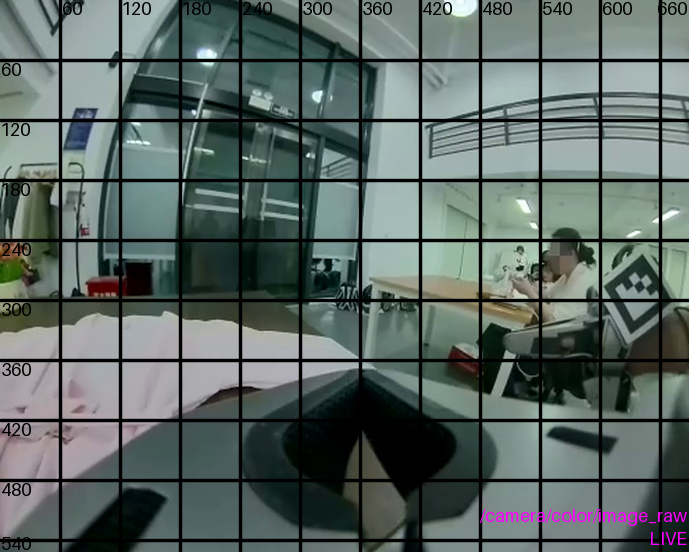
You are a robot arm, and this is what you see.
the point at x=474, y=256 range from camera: 612 cm
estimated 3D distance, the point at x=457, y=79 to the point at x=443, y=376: 530 cm
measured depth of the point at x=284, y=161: 255 cm
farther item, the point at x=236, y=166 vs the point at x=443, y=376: The point at x=236, y=166
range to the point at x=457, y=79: 297 cm
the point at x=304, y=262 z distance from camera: 301 cm
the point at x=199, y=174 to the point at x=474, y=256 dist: 722 cm
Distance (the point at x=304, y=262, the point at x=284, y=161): 142 cm
